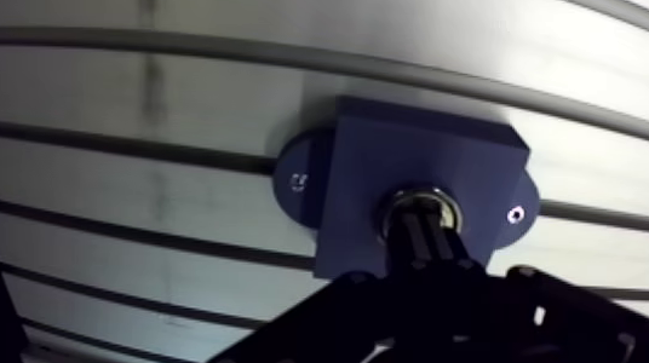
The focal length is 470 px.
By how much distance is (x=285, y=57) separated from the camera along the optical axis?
18.3 centimetres

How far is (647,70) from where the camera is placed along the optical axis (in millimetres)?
167

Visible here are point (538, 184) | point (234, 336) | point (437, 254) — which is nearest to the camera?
point (437, 254)

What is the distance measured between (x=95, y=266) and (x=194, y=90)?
126 mm

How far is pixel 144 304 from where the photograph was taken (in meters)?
0.25

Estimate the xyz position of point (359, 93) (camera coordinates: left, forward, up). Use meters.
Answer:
(-0.014, 0.184, 0.035)

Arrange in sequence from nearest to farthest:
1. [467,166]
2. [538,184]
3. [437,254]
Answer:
[437,254], [467,166], [538,184]

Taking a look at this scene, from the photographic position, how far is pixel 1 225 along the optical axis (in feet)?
0.75

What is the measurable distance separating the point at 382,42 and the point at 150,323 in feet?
0.67

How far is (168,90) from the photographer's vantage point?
0.19 meters

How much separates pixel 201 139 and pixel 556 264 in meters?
0.19

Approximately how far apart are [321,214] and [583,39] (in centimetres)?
13.2

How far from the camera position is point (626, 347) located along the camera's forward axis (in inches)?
3.65

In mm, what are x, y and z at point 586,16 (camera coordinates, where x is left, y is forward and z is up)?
(-107, 160, 68)

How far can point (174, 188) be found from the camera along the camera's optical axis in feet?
0.69

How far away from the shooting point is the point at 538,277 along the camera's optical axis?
0.408ft

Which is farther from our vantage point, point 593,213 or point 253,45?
point 593,213

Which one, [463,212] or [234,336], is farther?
[234,336]

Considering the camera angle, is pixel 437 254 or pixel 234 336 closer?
pixel 437 254

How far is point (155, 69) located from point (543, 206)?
0.19 m

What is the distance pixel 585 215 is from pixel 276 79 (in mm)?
164

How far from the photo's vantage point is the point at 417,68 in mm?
181

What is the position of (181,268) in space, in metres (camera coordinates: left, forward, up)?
(0.075, 0.233, -0.045)
